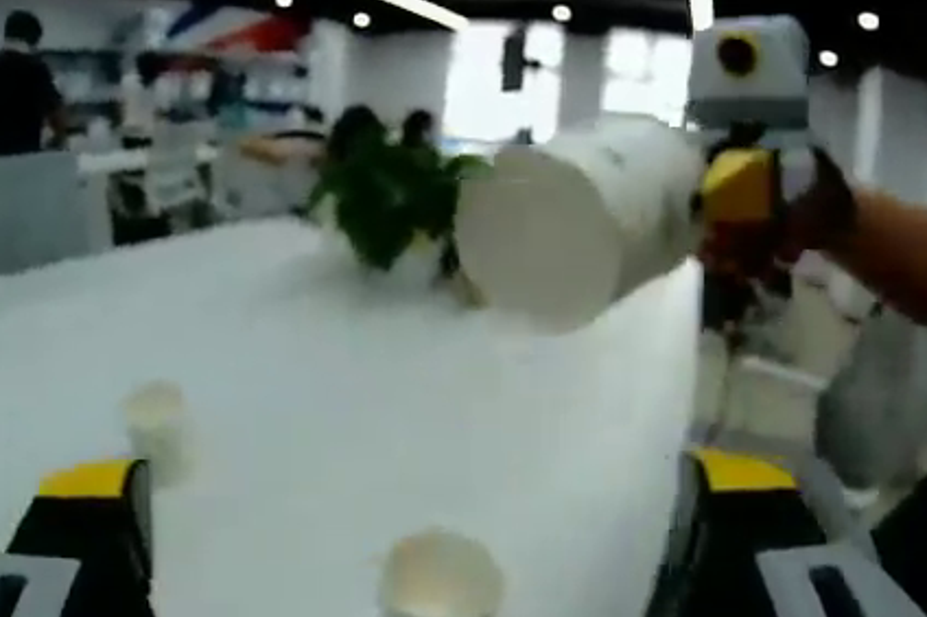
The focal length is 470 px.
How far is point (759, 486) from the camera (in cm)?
6.8
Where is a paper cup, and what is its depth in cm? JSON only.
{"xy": [576, 217], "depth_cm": 11.0}
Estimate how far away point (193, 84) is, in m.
4.80
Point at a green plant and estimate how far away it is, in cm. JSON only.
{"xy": [394, 193], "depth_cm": 77.3}
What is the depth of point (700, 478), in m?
0.08
